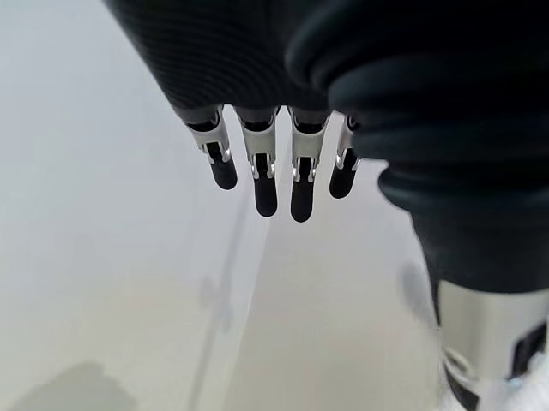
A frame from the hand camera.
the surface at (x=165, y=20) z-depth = 6 cm
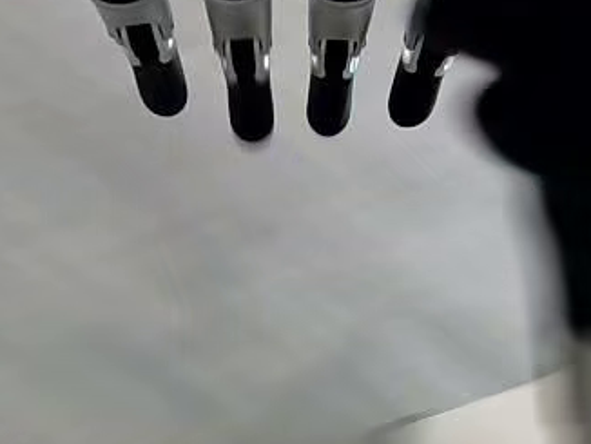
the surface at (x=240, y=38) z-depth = 14 cm
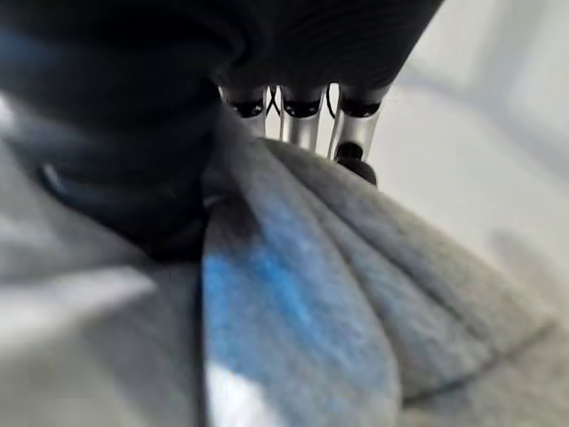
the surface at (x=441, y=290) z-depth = 7 cm
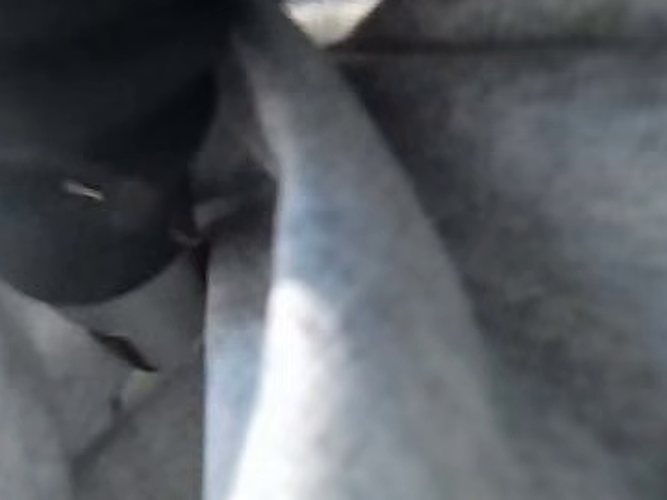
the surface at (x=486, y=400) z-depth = 6 cm
